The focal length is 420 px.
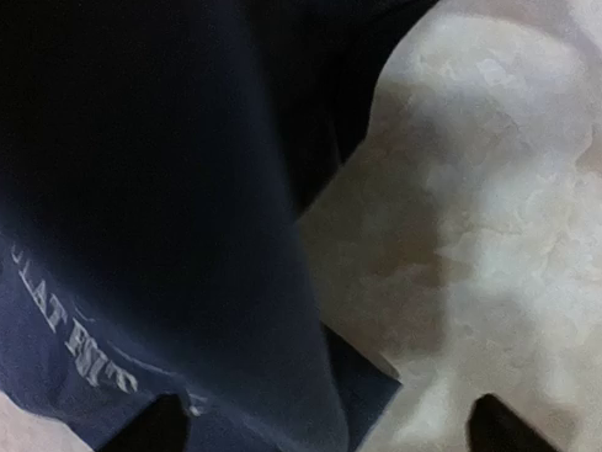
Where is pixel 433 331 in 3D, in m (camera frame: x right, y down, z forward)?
(0.063, 0.052, 0.191)

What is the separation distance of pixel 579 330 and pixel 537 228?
0.187 feet

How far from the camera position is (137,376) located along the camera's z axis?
0.728 ft

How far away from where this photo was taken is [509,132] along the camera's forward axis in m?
0.195

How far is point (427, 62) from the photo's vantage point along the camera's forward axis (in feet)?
0.694

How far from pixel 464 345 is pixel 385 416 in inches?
2.06

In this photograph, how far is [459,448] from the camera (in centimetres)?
17.8

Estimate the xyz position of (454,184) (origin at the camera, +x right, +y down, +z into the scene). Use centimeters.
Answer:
(7.7, -2.1, 19.9)

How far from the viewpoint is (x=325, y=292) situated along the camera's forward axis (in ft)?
0.680

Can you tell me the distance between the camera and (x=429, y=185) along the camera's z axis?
202 mm

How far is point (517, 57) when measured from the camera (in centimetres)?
19.9

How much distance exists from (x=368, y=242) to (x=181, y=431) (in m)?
0.134

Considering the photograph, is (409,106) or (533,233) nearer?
(533,233)

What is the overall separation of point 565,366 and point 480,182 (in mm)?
104

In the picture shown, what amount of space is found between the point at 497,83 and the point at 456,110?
0.030 m

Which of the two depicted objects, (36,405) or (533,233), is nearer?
(533,233)

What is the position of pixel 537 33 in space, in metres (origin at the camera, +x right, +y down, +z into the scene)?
(0.136, -0.110, 0.198)

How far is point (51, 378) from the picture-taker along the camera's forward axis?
0.235 meters

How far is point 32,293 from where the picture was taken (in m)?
0.249

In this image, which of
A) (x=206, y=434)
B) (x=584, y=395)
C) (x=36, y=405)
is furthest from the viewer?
(x=36, y=405)

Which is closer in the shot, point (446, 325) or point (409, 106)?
point (446, 325)

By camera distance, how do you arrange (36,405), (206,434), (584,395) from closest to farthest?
1. (584,395)
2. (206,434)
3. (36,405)

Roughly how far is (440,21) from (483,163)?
89 millimetres
